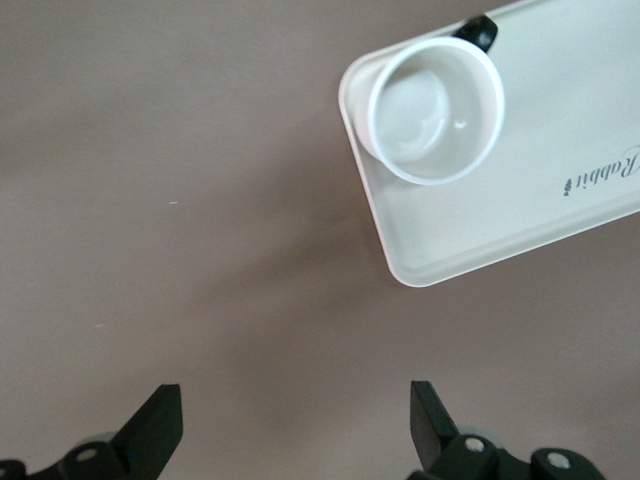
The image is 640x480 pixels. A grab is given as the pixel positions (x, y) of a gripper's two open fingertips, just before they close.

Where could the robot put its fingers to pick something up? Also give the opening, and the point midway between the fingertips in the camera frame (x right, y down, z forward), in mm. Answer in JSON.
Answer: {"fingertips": [[443, 100], [505, 65]], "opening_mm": 51, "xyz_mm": [110, -117, 280]}

